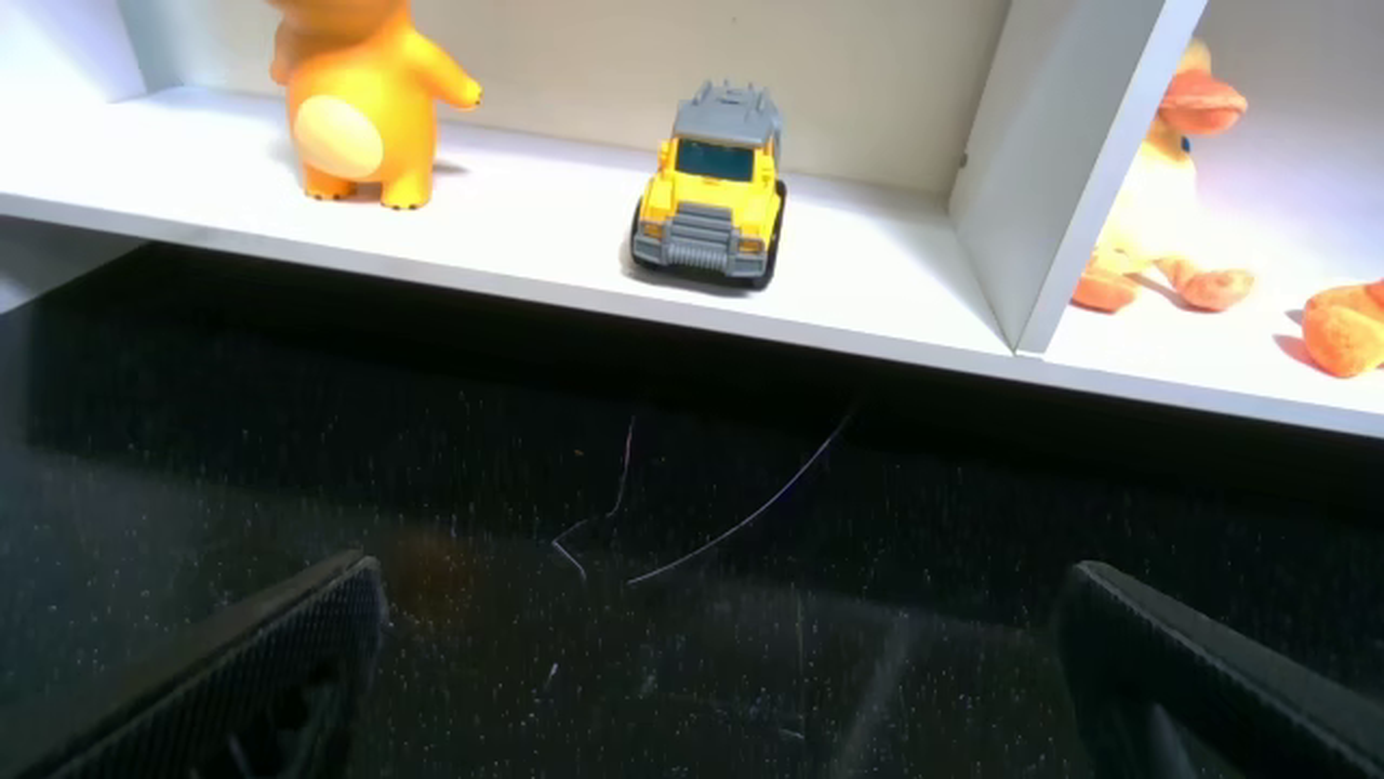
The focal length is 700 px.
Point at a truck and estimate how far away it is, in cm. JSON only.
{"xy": [714, 185], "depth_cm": 28.4}
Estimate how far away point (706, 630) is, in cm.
27.2
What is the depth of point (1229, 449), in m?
0.403
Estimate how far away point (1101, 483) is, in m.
0.369
